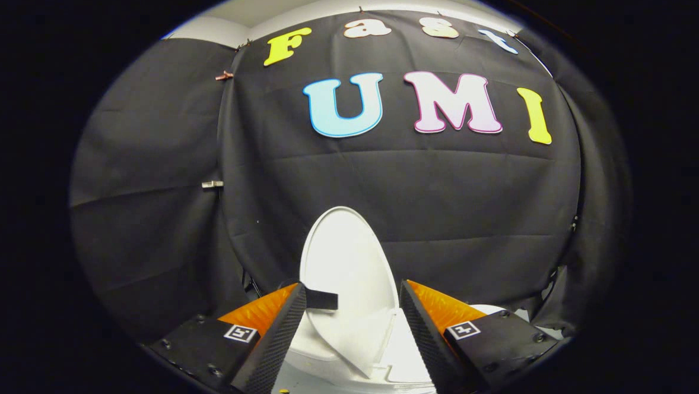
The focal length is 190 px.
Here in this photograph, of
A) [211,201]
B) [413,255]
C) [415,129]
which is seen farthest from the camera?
[211,201]

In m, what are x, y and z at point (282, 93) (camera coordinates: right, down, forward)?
(-0.324, -0.574, 0.772)

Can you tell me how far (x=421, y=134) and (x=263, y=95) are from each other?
2.588ft

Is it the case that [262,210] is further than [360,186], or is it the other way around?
[262,210]

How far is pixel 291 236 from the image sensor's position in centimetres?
87.9

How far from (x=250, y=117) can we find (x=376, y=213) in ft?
2.706

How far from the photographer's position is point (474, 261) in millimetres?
675

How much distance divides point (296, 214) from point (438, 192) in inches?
24.10

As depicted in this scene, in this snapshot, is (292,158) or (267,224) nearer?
(292,158)

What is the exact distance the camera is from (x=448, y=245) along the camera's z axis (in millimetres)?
700

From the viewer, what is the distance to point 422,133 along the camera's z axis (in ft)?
2.188

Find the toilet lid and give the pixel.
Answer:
(349, 265)

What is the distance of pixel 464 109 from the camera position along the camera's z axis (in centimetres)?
59.6

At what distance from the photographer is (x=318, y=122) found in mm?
756

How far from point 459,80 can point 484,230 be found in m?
0.726

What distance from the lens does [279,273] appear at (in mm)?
963

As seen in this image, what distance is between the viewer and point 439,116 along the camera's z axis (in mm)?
636

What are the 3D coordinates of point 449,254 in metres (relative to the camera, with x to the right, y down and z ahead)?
(0.418, 0.271, 0.702)
